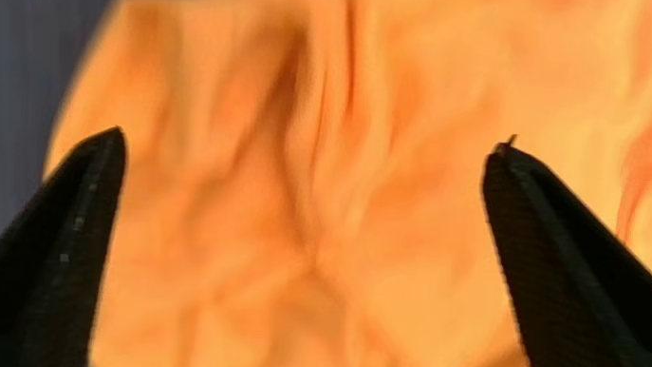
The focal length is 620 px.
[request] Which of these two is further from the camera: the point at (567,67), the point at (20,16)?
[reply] the point at (567,67)
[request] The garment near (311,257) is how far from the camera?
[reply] 19.9 cm
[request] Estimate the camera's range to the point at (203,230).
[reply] 19.1 cm
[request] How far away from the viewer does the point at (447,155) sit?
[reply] 20.6 cm
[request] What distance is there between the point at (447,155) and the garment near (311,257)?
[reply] 5.5 cm
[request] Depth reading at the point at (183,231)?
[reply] 18.9 cm
